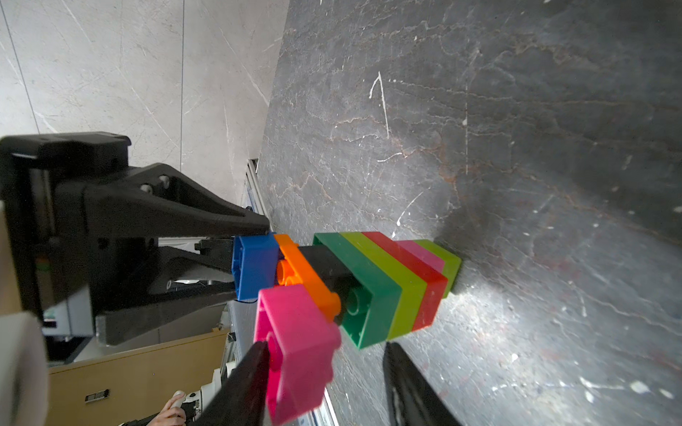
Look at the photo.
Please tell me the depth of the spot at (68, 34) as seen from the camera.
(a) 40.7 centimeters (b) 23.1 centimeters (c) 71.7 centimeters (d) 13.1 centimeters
a
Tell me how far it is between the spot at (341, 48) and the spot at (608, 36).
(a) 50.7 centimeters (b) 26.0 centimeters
b
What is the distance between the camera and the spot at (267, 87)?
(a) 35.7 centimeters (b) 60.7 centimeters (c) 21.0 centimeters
b
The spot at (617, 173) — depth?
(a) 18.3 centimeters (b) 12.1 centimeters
b
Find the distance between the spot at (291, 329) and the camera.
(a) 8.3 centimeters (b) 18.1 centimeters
a
